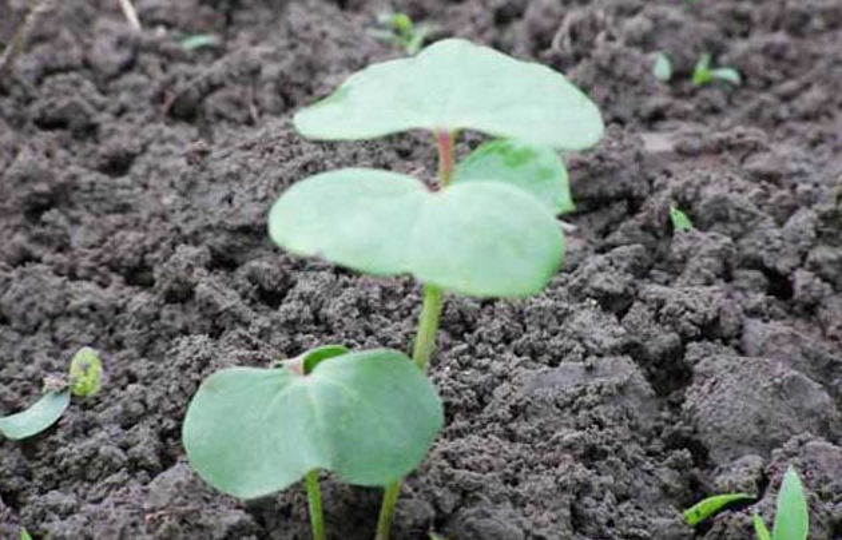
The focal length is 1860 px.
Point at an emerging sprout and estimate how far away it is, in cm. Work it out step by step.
Pixel: (713, 507)
Edge pixels: (684, 519), (747, 493)
Apparent span = √((747 − 684)² + (519 − 493)²) = 68 px
Actual span ≈ 1.3 cm
Depth = focal length × actual span / apparent span = 1860 × 1.3 / 68 = 35.6 cm
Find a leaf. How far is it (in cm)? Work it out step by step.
Pixel: (457, 100)
Edge pixels: (300, 111), (596, 108)
Apparent span = √((596 − 300)² + (111 − 108)²) = 296 px
Actual span ≈ 4.9 cm
Depth = focal length × actual span / apparent span = 1860 × 4.9 / 296 = 30.8 cm
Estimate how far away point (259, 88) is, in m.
0.461
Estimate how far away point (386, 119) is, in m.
0.303
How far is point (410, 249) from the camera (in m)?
0.280
